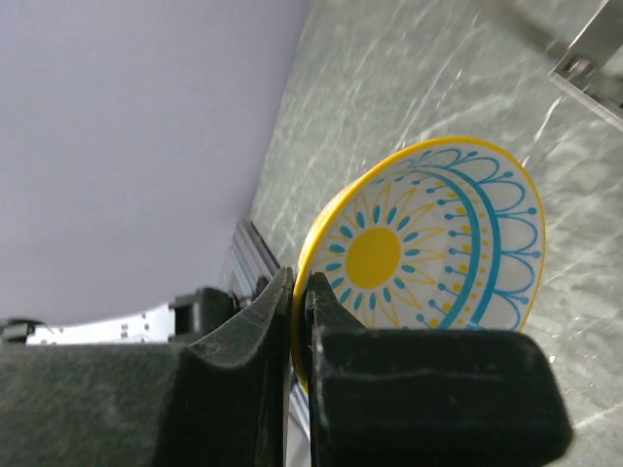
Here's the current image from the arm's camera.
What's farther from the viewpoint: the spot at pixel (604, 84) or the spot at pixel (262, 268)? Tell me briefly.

My answer is the spot at pixel (262, 268).

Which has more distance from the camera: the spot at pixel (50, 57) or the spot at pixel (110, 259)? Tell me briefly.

Looks like the spot at pixel (110, 259).

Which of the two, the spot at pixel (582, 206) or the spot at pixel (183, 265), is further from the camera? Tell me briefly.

The spot at pixel (183, 265) is more distant.

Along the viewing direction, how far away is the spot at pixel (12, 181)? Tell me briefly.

About 606 millimeters from the camera.

